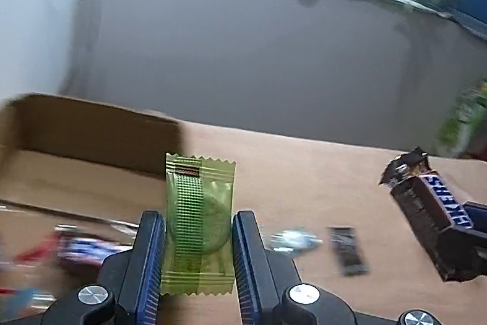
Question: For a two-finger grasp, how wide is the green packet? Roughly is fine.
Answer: 20 millimetres, roughly.

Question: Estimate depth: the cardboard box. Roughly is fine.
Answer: Looks like 348 millimetres.

